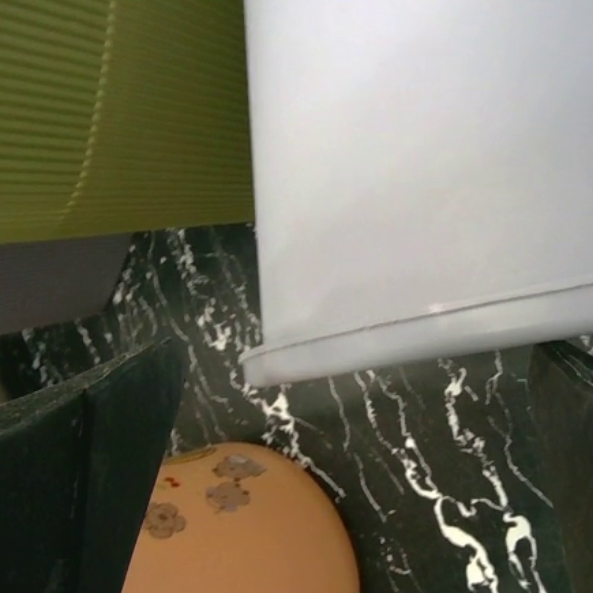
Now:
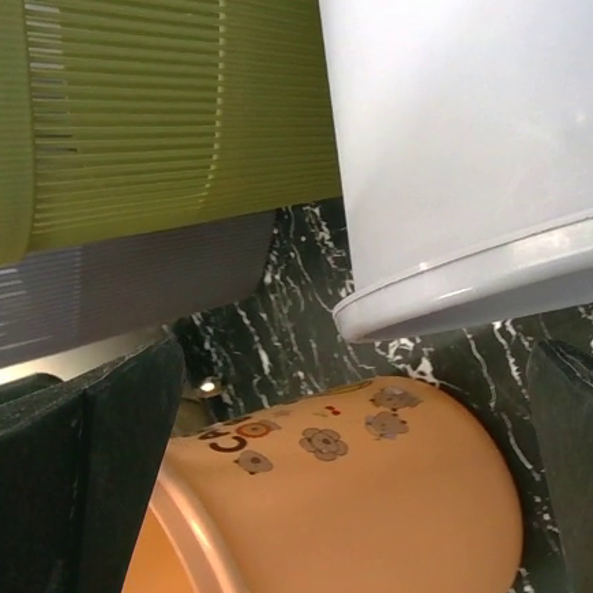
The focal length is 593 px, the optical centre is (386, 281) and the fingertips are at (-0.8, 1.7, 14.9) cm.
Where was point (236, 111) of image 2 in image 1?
[115, 129]
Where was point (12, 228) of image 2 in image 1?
out of view
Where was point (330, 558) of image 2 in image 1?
out of view
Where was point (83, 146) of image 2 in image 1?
out of view
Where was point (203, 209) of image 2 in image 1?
[63, 225]
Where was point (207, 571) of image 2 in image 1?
out of view
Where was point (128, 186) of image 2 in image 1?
out of view
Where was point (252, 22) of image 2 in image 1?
[142, 41]
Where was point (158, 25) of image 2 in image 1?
[35, 27]
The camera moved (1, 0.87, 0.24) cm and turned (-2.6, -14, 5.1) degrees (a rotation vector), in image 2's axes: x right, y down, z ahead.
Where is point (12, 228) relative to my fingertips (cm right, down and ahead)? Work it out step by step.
In image 1: out of view, so can't triangulate
Depth ≈ 24.2 cm
Right of the camera = (x − centre x) × depth / focal length = (12 − 386) × 24.2 / 593 = -15.3 cm
Down from the camera = (y − centre y) × depth / focal length = (228 − 281) × 24.2 / 593 = -2.2 cm
Offset = (right, down, depth) − fingertips = (-15.3, -2.2, 24.2) − (-0.8, 1.7, 14.9) = (-14.5, -3.9, 9.3) cm
Is that point where the fingertips would close? no
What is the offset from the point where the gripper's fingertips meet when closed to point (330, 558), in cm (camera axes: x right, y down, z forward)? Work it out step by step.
In image 1: out of view, so can't triangulate
Depth ≈ 33.5 cm
Right of the camera ≈ -3.2 cm
Down from the camera ≈ 15.8 cm
Offset = (right, down, depth) − fingertips = (-3.2, 15.8, 33.5) − (-0.8, 1.7, 14.9) = (-2.4, 14.1, 18.6) cm
Is that point where the fingertips would close? no
